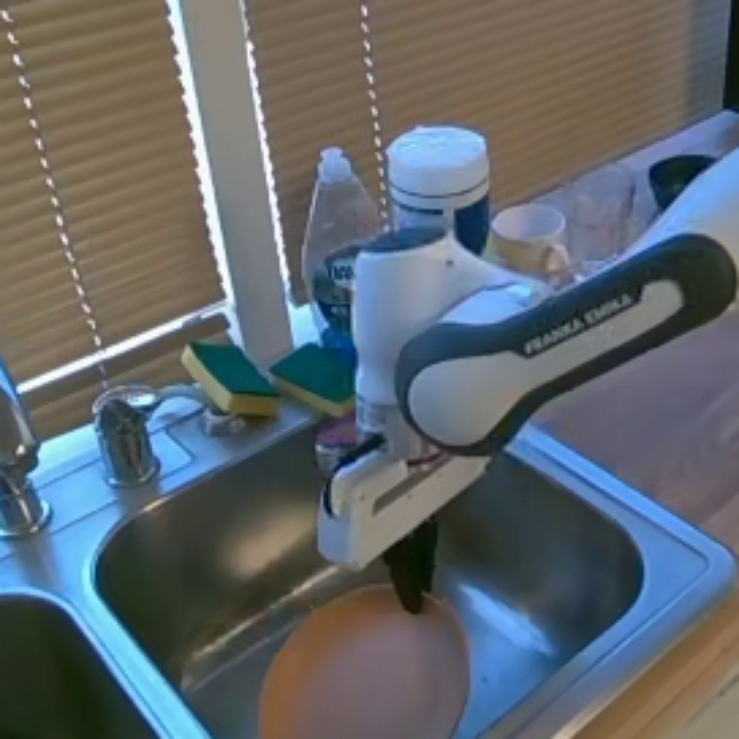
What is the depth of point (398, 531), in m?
0.915
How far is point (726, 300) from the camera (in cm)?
73.7
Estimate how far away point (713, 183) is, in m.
0.758
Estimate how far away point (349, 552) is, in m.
0.866
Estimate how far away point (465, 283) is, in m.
0.860
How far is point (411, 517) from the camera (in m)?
0.929
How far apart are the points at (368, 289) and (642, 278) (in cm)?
23.9
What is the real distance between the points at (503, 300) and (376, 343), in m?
0.111
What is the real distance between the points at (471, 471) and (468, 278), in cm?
22.7
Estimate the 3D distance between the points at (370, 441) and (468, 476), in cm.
14.0
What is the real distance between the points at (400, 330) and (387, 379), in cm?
4.7
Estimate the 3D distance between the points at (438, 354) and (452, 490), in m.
0.252
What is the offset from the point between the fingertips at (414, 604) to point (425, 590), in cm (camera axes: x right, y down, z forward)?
1.1, -1.5, -0.9
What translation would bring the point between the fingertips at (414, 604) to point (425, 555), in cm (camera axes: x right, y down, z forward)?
1.2, -5.0, -2.0
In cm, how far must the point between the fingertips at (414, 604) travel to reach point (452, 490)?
11.3
